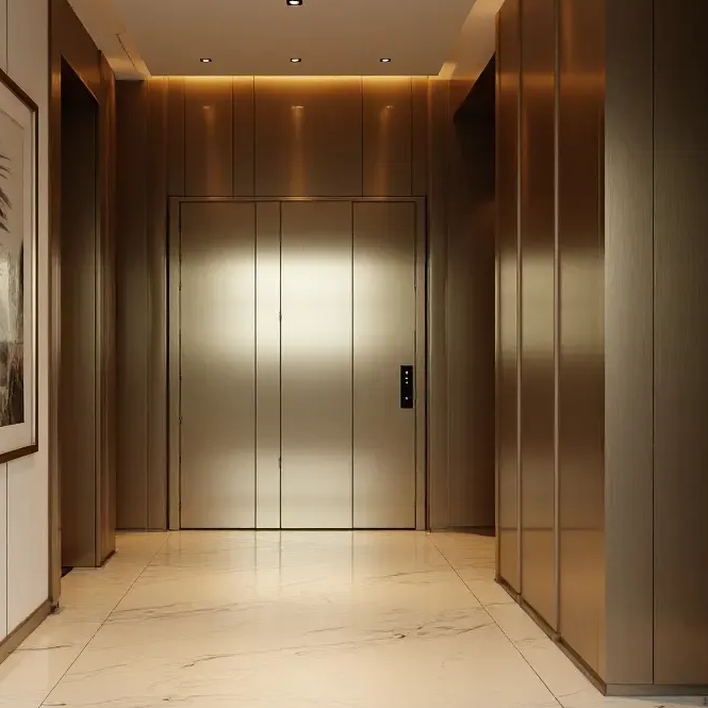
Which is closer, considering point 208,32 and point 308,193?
point 208,32

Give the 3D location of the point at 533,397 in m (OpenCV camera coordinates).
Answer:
(0.88, 0.21, 5.59)

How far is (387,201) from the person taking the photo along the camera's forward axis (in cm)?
866

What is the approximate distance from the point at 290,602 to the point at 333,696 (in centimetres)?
174

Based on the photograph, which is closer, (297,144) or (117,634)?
(117,634)

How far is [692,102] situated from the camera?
4.36 metres

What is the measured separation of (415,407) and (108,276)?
103 inches

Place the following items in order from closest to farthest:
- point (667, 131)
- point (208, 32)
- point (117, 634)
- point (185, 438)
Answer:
1. point (667, 131)
2. point (117, 634)
3. point (208, 32)
4. point (185, 438)

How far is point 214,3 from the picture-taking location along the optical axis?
626 centimetres

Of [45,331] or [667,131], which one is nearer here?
[667,131]

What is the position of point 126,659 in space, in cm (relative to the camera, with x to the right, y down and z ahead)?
(-99, 132, 485)

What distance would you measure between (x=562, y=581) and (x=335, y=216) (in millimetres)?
4237

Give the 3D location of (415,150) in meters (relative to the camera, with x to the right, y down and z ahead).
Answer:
(0.47, -1.56, 8.67)

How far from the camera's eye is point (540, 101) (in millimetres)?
5405

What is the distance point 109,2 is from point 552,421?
3.45m

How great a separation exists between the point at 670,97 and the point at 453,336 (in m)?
4.42

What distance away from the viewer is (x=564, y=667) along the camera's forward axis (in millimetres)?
4808

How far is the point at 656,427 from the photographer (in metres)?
4.36

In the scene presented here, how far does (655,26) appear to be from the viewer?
4.37 m

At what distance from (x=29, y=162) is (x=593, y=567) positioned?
312 cm

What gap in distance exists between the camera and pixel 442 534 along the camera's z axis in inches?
333

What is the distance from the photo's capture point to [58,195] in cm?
597

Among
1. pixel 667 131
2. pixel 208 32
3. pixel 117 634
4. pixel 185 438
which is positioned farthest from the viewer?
pixel 185 438
